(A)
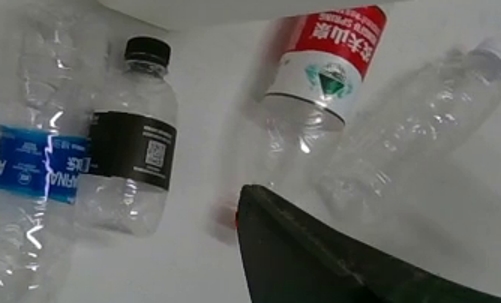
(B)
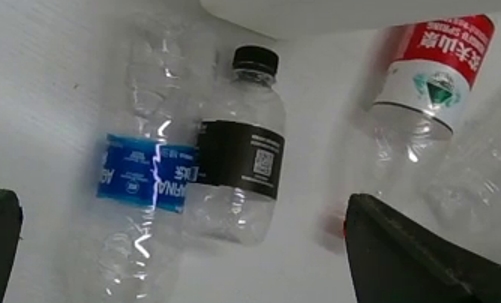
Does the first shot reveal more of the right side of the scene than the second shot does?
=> yes
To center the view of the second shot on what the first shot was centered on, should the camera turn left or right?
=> right
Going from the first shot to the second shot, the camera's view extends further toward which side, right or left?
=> left
